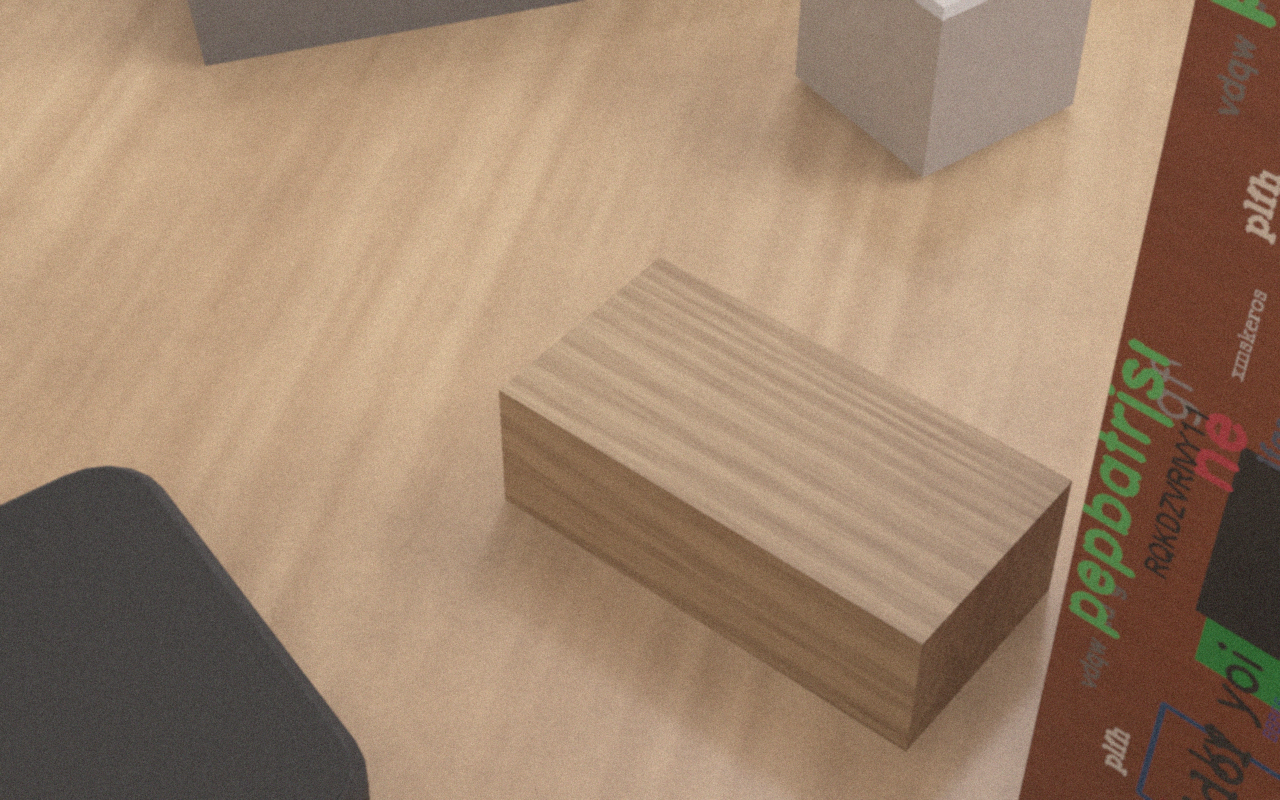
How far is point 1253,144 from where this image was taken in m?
0.188

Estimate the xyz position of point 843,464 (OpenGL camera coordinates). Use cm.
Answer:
(2.6, -0.8, -28.2)

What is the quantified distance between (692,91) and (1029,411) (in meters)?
0.088

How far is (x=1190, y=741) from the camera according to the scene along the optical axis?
0.780 ft

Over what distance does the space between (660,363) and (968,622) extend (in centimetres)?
5.4

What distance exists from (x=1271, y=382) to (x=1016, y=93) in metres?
0.162

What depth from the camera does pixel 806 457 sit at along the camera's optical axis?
0.283m

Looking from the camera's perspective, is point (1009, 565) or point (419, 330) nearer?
point (1009, 565)

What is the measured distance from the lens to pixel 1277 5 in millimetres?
179

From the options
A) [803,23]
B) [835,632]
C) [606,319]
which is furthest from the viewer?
[803,23]

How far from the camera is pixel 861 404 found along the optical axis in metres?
0.290

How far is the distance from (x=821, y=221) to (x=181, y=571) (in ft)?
0.389

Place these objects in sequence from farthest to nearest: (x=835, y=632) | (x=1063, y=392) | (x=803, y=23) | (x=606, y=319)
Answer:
(x=803, y=23)
(x=1063, y=392)
(x=606, y=319)
(x=835, y=632)

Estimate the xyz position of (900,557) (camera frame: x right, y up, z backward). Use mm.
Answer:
(32, -19, -271)

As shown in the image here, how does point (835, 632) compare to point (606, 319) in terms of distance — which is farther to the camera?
point (606, 319)

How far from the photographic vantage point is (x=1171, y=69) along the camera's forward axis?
37.6cm

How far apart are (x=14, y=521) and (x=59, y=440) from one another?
0.024m

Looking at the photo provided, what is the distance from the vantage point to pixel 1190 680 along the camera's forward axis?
9.14 inches

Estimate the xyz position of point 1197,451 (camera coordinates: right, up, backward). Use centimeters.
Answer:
(5.4, -0.5, -21.3)

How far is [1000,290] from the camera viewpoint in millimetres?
337

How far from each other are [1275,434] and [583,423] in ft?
0.347

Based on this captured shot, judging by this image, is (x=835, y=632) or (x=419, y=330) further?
(x=419, y=330)

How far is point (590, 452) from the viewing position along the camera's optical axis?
0.937ft
